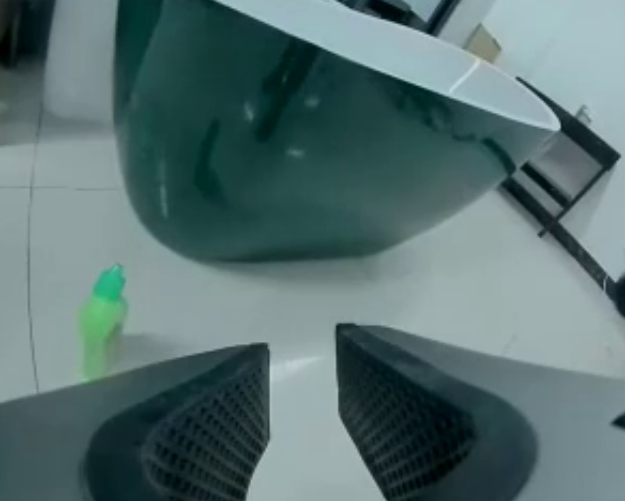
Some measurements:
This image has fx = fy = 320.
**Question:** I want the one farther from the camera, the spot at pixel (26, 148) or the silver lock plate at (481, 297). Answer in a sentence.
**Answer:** No silver lock plate in view, so I can't say.

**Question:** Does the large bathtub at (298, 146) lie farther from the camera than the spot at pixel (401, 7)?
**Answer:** no

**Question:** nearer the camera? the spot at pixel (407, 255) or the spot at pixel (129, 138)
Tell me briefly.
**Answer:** The spot at pixel (129, 138), by the look of it.

